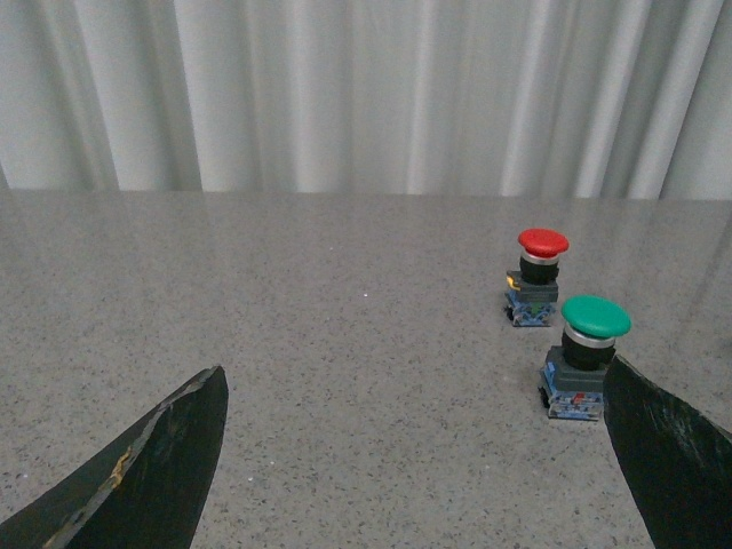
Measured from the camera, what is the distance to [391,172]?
0.664 metres

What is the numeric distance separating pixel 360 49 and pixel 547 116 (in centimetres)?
26.8

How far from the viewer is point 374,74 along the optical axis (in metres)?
0.608

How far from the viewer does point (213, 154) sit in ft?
2.104

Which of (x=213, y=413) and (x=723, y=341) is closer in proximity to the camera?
(x=213, y=413)

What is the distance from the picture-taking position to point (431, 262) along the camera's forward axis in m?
0.480

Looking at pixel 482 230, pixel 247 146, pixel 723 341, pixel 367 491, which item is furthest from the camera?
pixel 247 146

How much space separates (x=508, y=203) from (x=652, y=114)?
0.747 feet

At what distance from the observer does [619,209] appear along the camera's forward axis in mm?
625

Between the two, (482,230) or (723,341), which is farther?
(482,230)

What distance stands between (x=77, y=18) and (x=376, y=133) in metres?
0.399

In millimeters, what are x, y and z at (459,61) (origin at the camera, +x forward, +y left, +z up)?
(595, -123, 289)

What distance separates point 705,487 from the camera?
0.238 feet

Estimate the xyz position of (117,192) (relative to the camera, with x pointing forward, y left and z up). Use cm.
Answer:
(67.2, 36.8, 13.2)

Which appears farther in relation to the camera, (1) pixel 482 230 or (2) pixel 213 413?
(1) pixel 482 230

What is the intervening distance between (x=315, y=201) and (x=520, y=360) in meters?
0.395

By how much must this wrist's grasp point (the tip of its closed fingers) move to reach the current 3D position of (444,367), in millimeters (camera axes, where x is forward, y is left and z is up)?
(232, -47, -45)

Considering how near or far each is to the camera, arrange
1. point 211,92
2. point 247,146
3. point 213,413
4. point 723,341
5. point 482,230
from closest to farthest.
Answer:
point 213,413
point 723,341
point 482,230
point 211,92
point 247,146

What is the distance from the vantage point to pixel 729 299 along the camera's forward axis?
42.4 cm

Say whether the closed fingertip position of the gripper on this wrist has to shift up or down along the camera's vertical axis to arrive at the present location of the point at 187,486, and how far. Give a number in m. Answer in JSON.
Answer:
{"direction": "down", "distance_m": 0.018}

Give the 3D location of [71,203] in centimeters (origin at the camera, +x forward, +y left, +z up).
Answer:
(63.1, 41.0, 10.9)

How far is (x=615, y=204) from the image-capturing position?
2.110ft

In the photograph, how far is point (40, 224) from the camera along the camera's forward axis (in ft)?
1.850

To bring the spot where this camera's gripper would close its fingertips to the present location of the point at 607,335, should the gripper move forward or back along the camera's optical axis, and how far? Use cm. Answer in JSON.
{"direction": "forward", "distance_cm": 14.9}

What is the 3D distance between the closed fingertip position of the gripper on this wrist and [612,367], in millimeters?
43

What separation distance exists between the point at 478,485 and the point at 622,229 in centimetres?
44.5

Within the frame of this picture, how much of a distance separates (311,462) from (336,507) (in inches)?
1.26
